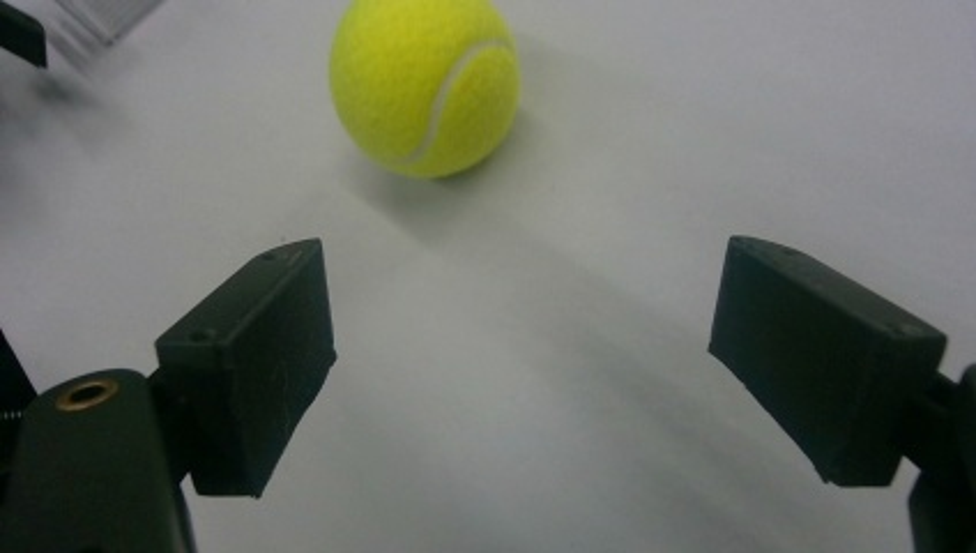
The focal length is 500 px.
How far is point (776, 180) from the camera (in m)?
0.159
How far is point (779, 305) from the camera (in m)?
0.082
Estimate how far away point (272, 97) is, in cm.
24.7
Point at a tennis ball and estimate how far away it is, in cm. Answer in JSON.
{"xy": [424, 86], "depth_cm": 14.7}
